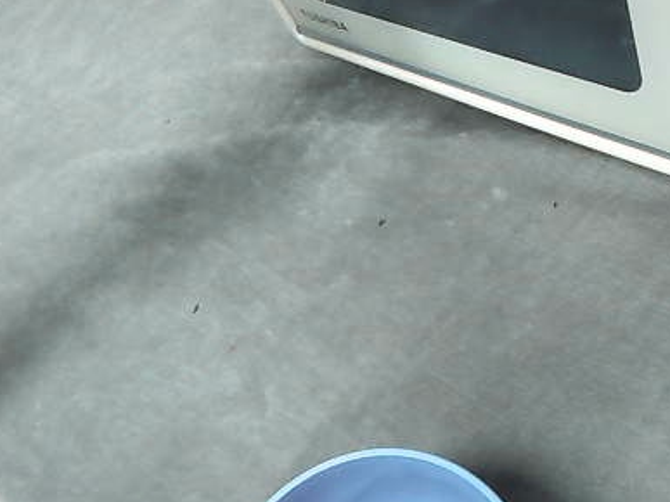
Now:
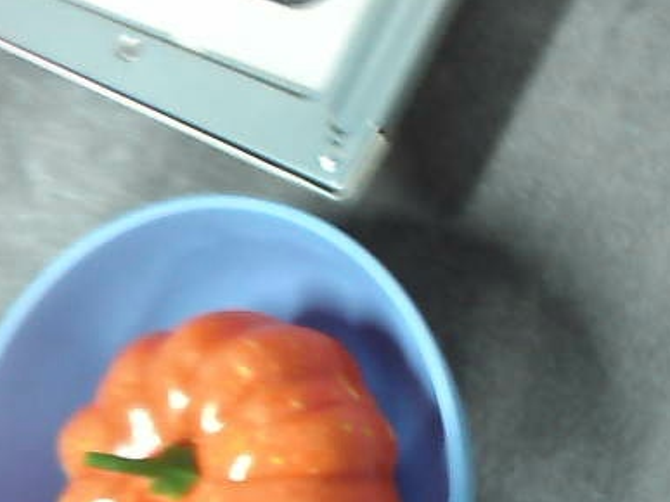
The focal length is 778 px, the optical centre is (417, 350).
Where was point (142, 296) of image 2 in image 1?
[344, 498]
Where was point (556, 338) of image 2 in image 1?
out of view
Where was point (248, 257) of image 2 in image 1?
[417, 486]
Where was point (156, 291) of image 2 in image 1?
[353, 496]
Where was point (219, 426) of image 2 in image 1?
out of view
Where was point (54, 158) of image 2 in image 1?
[285, 389]
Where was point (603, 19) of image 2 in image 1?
[661, 380]
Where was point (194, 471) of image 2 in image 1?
out of view
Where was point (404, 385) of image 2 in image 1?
out of view
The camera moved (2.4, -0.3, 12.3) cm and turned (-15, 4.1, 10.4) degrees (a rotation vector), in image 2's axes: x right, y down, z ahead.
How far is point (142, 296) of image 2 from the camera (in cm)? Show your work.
Match in image 1: (344, 498)
Lens distortion: small
With the camera's turn undone = (344, 498) rotated by (15, -4.1, -10.4) degrees = (298, 310)
Parallax in x = 298 - 142 = 156 px
Pixels from centre = 298 - 417 = -119 px
Depth = (focal length * move right - pixels from centre * move ahead) / parallax = (778 * 2.4 - (-119) * 12.3) / 156 = (1867.2 - (-1463.7)) / 156 = 3330.9 / 156 = 21.4 cm
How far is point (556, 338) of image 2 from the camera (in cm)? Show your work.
Match in image 1: out of view, so can't triangulate
Depth: about 20.4 cm
